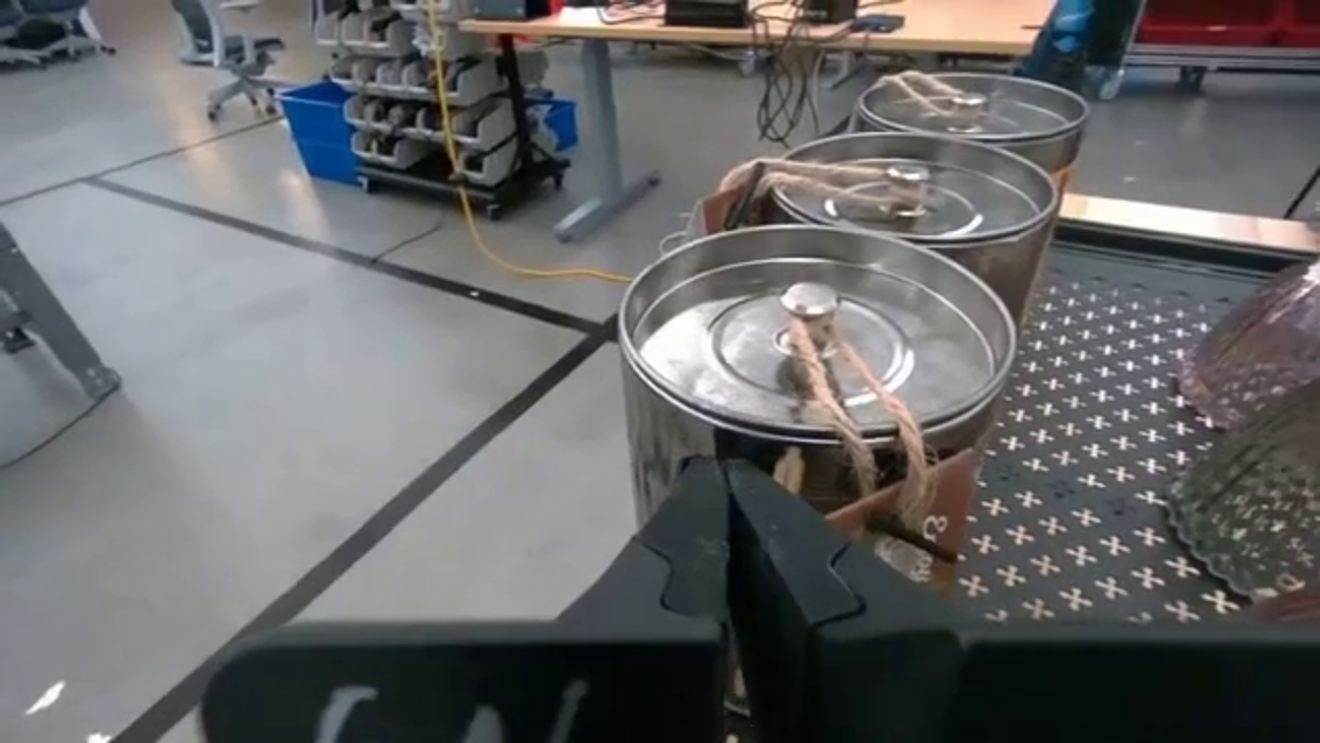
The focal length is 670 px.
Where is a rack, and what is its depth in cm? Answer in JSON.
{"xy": [378, 31], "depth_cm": 265.6}
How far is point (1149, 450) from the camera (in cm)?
21.8
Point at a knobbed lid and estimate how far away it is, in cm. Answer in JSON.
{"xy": [712, 300], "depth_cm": 13.8}
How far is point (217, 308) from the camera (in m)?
2.346
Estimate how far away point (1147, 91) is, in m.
3.721
